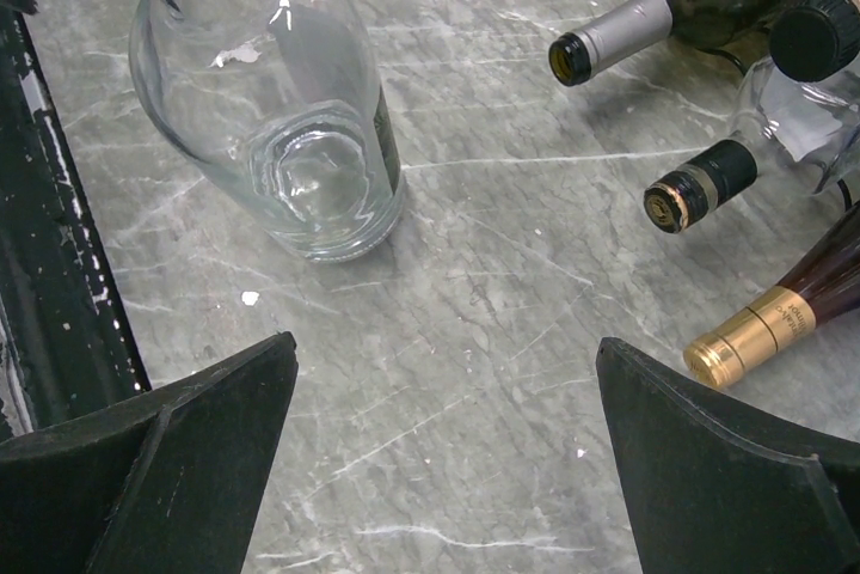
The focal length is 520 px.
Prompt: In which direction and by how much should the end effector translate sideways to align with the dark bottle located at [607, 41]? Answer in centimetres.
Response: right: 8.5 centimetres

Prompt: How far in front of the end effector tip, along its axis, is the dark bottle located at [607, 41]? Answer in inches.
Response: about 8.2 inches

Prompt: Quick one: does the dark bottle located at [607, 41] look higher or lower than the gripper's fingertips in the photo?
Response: higher

